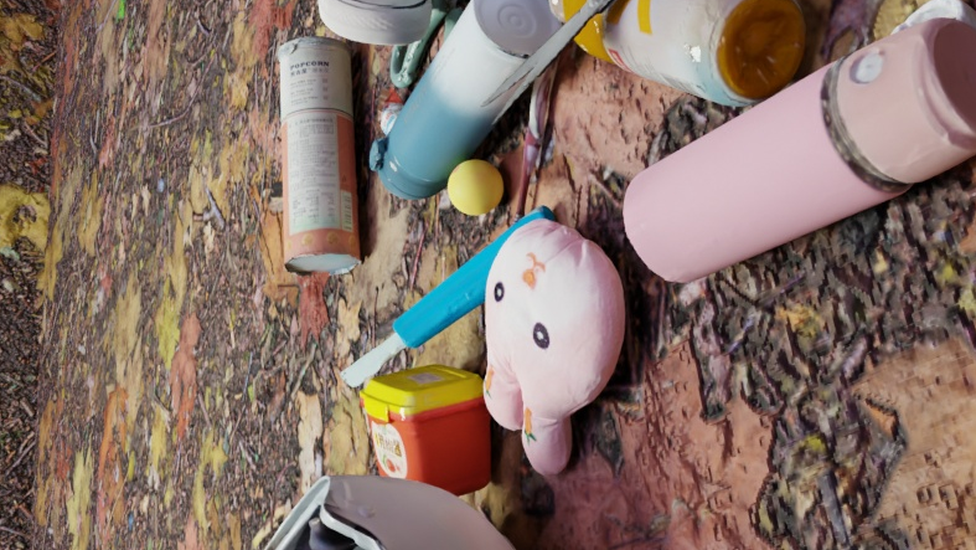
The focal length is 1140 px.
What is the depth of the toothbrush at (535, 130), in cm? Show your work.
Opposite edges: (549, 63), (521, 216)
Actual size parallel to the image plane ≈ 10.7 cm
Size in the image = √((549 - 521)² + (216 - 63)²) = 156 px
Distance from the camera = focal length · actual size / size in the image = 1140 · 10.7 / 156 = 78.2 cm
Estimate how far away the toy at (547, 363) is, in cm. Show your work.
Opposite edges: (553, 219), (553, 475)
Actual size parallel to the image plane ≈ 15.9 cm
Size in the image = 475 - 219 = 256 px
Distance from the camera = focal length · actual size / size in the image = 1140 · 15.9 / 256 = 70.8 cm
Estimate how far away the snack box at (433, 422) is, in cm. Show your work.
Opposite edges: (367, 427), (490, 427)
Actual size parallel to the image plane ≈ 8.6 cm
Size in the image = 490 - 367 = 123 px
Distance from the camera = focal length · actual size / size in the image = 1140 · 8.6 / 123 = 79.7 cm
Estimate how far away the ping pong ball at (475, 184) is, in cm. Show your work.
Opposite edges: (445, 187), (505, 187)
Actual size parallel to the image plane ≈ 4.3 cm
Size in the image = 505 - 445 = 60 px
Distance from the camera = focal length · actual size / size in the image = 1140 · 4.3 / 60 = 81.7 cm
